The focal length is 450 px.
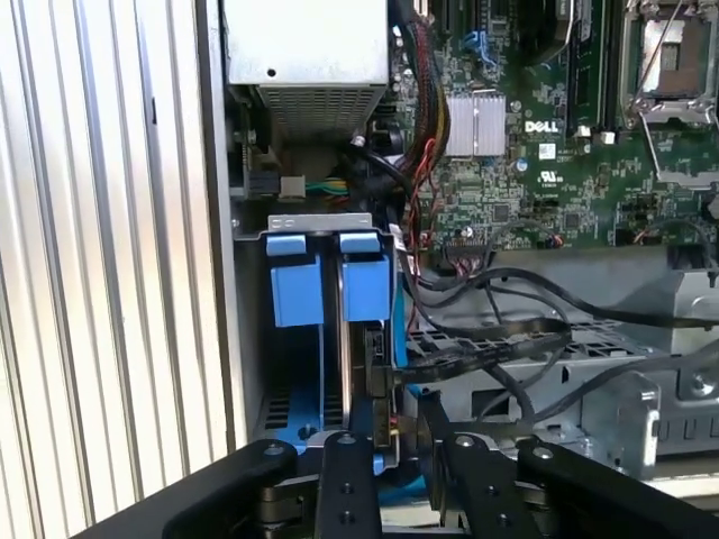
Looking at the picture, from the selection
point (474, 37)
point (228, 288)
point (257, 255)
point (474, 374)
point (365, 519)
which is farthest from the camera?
point (474, 37)

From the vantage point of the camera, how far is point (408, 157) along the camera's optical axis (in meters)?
0.265

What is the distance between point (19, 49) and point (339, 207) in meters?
0.243

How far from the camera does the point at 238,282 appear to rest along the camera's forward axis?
0.601ft

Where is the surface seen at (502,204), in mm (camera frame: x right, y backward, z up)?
(109, -337, 53)

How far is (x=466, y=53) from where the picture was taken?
0.316 m

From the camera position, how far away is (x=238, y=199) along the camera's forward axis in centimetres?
18.7

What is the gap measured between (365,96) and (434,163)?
0.084 m

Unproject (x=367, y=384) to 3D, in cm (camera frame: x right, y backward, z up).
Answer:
(0.4, -20.4, -5.0)

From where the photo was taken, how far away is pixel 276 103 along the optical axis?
0.650 feet

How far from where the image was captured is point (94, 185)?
310mm

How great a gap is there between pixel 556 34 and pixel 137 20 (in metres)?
0.274

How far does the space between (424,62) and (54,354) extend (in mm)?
321

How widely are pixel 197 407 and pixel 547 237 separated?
30.1 cm

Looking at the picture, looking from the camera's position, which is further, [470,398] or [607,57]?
[607,57]

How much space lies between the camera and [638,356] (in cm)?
28.0

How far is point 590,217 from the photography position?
34.8 centimetres

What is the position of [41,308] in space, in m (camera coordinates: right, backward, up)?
(-0.227, -0.315, -0.023)

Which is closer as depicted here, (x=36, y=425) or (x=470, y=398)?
(x=470, y=398)

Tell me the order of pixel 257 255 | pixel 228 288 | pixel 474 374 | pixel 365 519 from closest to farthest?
1. pixel 365 519
2. pixel 228 288
3. pixel 257 255
4. pixel 474 374

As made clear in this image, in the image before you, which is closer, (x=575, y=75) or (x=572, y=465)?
(x=572, y=465)

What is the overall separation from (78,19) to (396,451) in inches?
13.42

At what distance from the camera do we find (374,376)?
19.8cm
